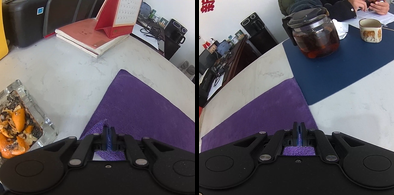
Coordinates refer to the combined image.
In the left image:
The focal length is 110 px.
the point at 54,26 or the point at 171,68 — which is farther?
the point at 171,68

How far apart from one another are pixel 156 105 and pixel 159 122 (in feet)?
0.157

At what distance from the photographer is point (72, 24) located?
1.090ft

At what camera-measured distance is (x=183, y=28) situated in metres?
1.060

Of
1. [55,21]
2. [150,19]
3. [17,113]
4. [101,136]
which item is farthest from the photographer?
[150,19]

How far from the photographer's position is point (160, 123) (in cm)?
23.5

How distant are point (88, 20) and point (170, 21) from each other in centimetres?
162.4

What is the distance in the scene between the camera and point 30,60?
0.827 ft

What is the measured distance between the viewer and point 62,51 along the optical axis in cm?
29.2

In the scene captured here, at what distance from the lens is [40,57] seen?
26.5 centimetres

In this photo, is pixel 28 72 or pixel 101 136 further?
pixel 28 72

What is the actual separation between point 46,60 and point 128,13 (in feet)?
1.020

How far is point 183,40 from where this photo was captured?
111.4 cm

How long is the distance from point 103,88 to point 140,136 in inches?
5.23

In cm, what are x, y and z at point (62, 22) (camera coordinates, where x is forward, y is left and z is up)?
(30.5, 12.6, 25.6)

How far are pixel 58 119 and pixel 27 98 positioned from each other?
2.72 inches

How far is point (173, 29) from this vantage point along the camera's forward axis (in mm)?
1162

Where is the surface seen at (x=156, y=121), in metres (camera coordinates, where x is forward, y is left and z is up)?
(0.236, -0.141, -0.057)

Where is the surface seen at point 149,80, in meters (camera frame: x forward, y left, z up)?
(0.318, -0.161, 0.056)

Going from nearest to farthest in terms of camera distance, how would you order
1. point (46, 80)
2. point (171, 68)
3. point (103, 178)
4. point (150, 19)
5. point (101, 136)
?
point (103, 178) → point (101, 136) → point (46, 80) → point (171, 68) → point (150, 19)

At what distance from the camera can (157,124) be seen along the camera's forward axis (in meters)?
0.231

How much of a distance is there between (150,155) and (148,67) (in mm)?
353

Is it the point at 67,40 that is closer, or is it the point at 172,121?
the point at 172,121
